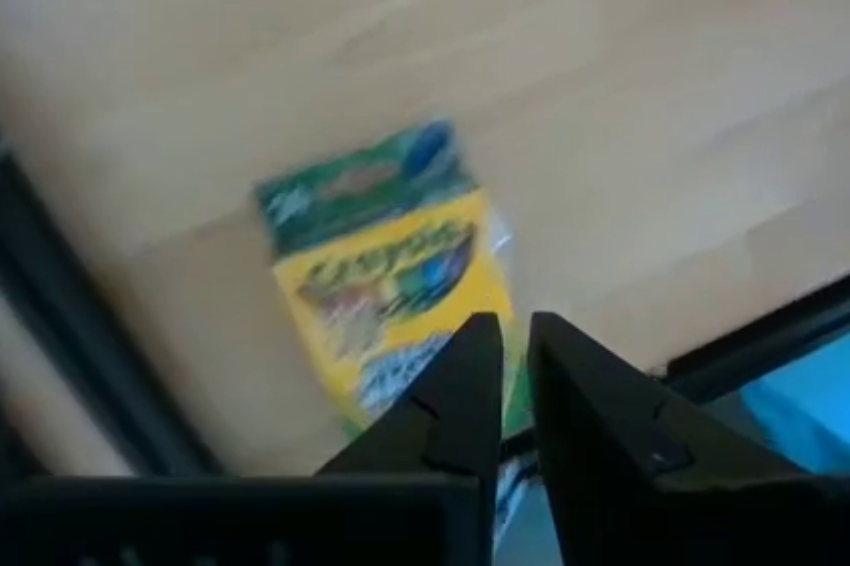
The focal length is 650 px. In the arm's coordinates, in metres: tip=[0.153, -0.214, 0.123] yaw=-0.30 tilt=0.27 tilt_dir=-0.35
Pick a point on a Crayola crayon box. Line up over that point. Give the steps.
Crayola crayon box: pixel (389, 238)
Going straight down, the gripper lands at: (373, 158)
Gap right in the picture ≈ 0.000 m
Gap up in the picture ≈ -0.020 m
Picture right, in the arm's axes = (cos(yaw), sin(yaw)) = (cos(-0.30), sin(-0.30)) = (0.955, -0.296)
Picture up, in the arm's axes = (-sin(yaw), cos(yaw)) = (0.296, 0.955)
Move = gap right * picture right + gap up * picture up = 0.000 * (0.955, -0.296) + (-0.020) * (0.296, 0.955) = (-0.006, -0.019) m
Target = tip + move = (0.153, -0.214) + (-0.006, -0.019) = (0.147, -0.233) m
Distance to move = sqrt((-0.006)^2 + (-0.019)^2) = 0.01992 m
Already lined up (within 0.02 m)? 0.01992 < 0.02, so yes
